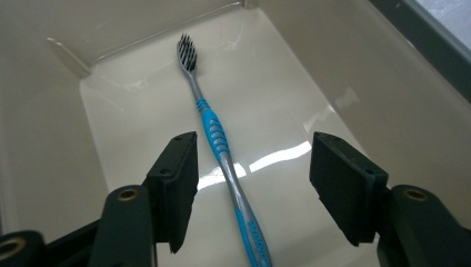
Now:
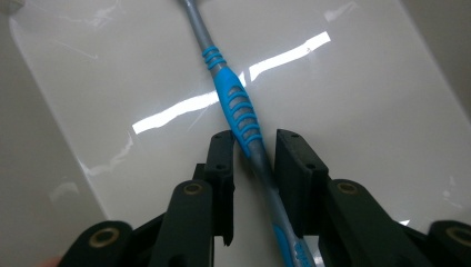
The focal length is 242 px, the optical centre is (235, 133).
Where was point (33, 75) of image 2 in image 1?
[86, 112]
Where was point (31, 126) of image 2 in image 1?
[80, 139]
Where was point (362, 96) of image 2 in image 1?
[296, 132]
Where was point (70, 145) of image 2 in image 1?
[99, 157]
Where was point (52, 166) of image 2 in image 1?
[88, 165]
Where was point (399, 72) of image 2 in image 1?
[318, 119]
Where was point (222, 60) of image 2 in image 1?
[207, 105]
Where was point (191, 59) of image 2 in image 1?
[189, 107]
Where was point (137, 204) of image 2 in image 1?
hidden
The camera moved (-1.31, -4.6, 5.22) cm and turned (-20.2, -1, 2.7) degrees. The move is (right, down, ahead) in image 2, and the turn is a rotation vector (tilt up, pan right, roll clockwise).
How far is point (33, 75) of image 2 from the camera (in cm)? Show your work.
Match in image 1: (86, 112)
Lens distortion: small
Corrected for the turn = (86, 112) rotated by (20.2, 1, -2.7) degrees = (75, 28)
Disparity in y = 28 - 75 = -47 px
Pixels from centre = 28 - 133 = -105 px
Depth = (focal length * move down - pixels from centre * move ahead) / disparity = (242 * (-4.6) - (-105) * 5.22) / (-47) = (-1113.2 - (-548.1)) / (-47) = -565.1 / (-47) = 12.0 cm
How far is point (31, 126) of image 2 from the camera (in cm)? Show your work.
Match in image 1: (80, 139)
Lens distortion: small
Corrected for the turn = (80, 139) rotated by (20.2, 1, -2.7) degrees = (77, 59)
Disparity in y = 59 - 126 = -67 px
Pixels from centre = 59 - 133 = -74 px
Depth = (focal length * move down - pixels from centre * move ahead) / disparity = (242 * (-4.6) - (-74) * 5.22) / (-67) = (-1113.2 - (-386.28)) / (-67) = -726.92 / (-67) = 10.8 cm
